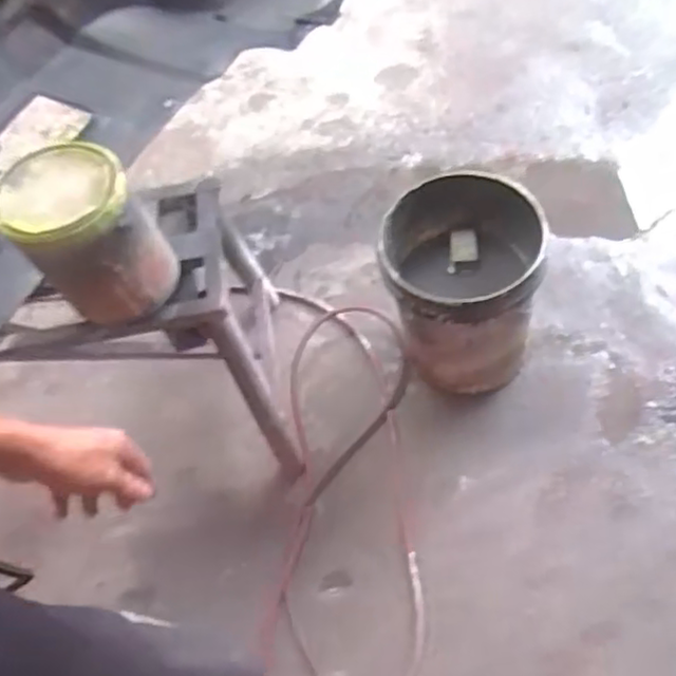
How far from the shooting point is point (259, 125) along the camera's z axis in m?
1.933

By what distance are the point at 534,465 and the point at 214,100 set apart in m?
1.246

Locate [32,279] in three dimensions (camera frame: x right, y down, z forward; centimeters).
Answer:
(-42.2, -8.2, 110.6)

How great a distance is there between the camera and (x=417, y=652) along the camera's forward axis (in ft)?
4.024

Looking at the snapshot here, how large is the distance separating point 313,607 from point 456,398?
0.483m

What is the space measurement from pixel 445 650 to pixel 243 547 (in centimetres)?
41.4

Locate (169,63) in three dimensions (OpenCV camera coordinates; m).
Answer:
(-0.288, -0.485, 1.350)

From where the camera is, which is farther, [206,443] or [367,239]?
[367,239]

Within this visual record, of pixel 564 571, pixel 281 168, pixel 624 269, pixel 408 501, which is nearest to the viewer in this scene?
pixel 564 571

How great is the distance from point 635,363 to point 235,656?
996mm

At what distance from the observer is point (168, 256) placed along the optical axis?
1.088 metres

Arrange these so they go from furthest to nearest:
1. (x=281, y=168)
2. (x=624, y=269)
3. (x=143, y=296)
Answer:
1. (x=281, y=168)
2. (x=624, y=269)
3. (x=143, y=296)

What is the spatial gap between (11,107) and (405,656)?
1.130m

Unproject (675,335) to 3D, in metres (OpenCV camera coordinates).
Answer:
(0.711, -0.005, 1.428)

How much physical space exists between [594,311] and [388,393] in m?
0.479

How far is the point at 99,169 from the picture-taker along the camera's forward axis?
98.6 centimetres

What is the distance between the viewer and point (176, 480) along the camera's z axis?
1.468 m

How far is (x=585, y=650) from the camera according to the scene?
46.38 inches

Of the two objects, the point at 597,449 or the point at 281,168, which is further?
the point at 281,168

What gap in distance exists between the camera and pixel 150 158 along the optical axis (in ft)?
6.125

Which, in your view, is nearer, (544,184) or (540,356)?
(540,356)

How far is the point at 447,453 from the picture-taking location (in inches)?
55.73

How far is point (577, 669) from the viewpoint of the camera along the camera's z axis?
3.827ft
